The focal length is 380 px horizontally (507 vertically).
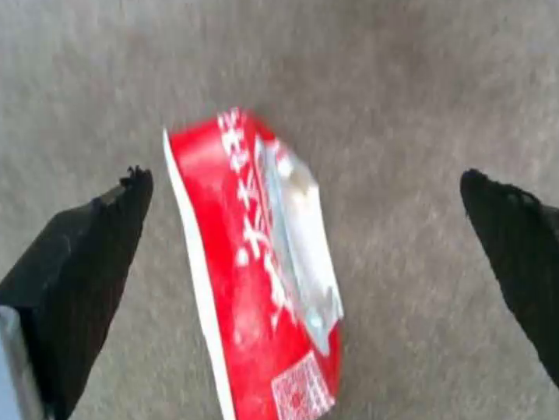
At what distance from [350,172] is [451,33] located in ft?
0.396

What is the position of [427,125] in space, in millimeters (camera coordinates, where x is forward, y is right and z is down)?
(278, 110, -47)

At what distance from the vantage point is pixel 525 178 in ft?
0.898

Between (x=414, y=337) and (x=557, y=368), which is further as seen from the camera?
(x=414, y=337)

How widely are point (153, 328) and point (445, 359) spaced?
7.57 inches

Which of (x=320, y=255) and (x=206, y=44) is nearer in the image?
(x=320, y=255)

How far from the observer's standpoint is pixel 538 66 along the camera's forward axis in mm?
289

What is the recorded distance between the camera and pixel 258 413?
0.227 m

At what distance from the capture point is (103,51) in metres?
0.281

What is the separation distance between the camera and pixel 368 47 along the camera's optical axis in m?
0.288

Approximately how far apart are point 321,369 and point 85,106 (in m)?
0.216

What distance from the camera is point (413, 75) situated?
285 millimetres

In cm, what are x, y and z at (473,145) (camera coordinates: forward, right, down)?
(27.7, 14.4, -3.6)

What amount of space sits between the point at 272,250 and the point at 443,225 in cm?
12.6

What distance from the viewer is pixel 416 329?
0.255 m

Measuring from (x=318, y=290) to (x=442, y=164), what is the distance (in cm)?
12.4

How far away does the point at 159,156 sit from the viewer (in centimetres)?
26.9

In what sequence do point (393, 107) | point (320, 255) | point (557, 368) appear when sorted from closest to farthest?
1. point (557, 368)
2. point (320, 255)
3. point (393, 107)

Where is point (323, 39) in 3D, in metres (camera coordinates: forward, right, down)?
(0.288, 0.034, -0.099)

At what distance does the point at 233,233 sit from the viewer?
237 millimetres

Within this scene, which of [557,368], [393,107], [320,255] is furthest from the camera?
[393,107]

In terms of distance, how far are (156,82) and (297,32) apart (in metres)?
0.111

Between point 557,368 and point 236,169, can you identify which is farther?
point 236,169
